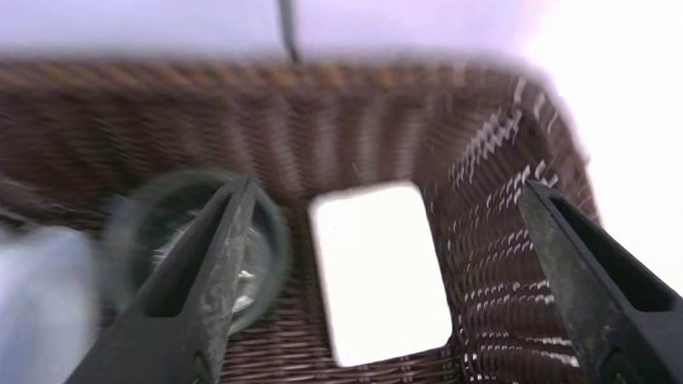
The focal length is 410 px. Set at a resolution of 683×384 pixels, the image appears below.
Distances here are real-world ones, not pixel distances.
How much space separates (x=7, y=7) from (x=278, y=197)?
15.0 centimetres

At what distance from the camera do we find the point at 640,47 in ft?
0.595

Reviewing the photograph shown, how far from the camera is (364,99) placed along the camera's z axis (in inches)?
7.28

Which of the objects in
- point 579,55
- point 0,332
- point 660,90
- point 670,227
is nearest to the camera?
point 0,332

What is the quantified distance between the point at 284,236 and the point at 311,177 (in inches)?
1.50

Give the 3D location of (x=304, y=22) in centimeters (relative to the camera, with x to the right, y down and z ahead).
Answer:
(-1.4, -6.6, 16.3)

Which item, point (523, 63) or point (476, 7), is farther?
point (523, 63)

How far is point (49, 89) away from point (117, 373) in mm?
154

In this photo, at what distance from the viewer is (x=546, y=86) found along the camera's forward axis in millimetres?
194

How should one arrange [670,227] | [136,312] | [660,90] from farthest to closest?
[670,227], [660,90], [136,312]

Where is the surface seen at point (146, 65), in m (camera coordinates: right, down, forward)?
(-0.082, -0.054, 0.177)

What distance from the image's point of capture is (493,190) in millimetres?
209

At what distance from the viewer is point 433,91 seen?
0.606 ft

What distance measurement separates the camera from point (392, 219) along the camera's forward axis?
252 mm

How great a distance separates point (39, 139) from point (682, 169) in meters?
0.412

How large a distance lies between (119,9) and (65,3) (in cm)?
1.8

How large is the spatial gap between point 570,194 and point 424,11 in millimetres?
96

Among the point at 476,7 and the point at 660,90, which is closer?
the point at 476,7

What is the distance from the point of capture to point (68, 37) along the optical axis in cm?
16.8

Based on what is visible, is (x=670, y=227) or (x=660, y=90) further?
(x=670, y=227)

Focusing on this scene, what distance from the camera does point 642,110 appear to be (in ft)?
0.756

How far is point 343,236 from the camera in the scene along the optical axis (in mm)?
248

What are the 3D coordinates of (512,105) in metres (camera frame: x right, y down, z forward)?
(0.079, -0.040, 0.187)
